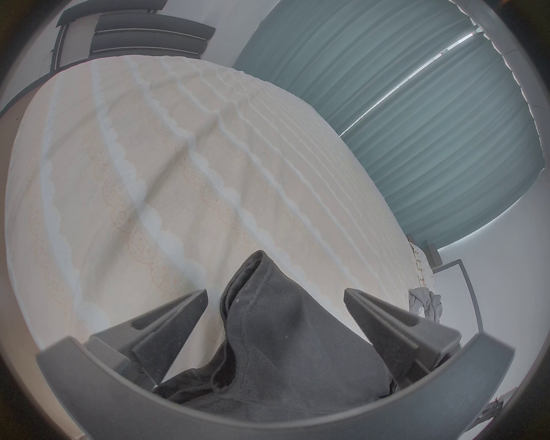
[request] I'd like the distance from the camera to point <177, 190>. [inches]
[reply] approx. 4.8 in
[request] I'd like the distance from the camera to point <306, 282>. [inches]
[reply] approx. 6.6 in
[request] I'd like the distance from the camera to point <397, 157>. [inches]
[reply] approx. 42.5 in
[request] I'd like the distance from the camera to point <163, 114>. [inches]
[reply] approx. 5.7 in
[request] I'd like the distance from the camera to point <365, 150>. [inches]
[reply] approx. 48.0 in
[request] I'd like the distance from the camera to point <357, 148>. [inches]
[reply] approx. 49.4 in
